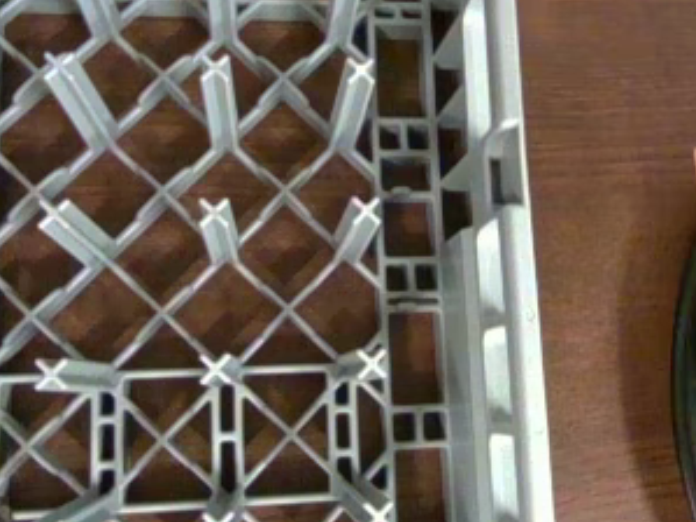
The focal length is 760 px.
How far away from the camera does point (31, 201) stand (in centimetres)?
34.4

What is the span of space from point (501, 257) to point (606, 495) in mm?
157

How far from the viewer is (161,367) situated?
1.103ft

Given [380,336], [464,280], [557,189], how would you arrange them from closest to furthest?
[464,280] → [380,336] → [557,189]

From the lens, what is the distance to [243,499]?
1.059 feet

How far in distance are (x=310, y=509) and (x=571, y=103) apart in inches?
9.46

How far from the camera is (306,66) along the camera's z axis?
359 millimetres

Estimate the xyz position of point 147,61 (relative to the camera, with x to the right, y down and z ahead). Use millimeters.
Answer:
(-93, -93, 360)

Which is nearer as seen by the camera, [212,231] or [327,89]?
[212,231]

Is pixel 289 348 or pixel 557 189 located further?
pixel 557 189

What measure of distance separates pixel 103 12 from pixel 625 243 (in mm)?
271

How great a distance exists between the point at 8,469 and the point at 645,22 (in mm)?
383

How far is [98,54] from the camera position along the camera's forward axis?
1.181 ft

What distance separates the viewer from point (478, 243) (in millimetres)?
298

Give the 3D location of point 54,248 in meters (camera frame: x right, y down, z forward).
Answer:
(-0.131, -0.006, 0.346)

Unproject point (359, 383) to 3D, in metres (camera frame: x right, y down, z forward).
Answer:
(0.006, 0.054, 0.334)

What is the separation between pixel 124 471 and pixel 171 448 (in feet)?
0.070

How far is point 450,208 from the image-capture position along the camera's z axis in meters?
0.356

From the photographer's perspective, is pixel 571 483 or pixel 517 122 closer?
pixel 517 122

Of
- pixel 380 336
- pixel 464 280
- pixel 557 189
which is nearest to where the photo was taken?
pixel 464 280

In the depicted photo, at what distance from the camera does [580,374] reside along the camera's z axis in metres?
0.364

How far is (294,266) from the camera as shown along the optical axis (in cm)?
35.2

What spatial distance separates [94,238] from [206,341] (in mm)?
65
